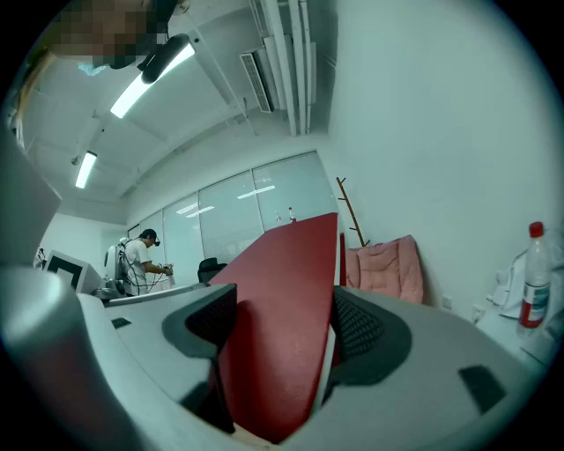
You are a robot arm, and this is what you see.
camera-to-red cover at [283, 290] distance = 0.09 meters.
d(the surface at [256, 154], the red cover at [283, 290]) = 2.33 meters.
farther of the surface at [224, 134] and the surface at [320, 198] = The surface at [224, 134].
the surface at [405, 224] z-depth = 0.84 meters.
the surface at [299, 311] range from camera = 0.07 meters.
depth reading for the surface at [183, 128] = 1.83 meters.
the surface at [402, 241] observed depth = 0.84 meters.
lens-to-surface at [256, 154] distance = 2.05 meters.
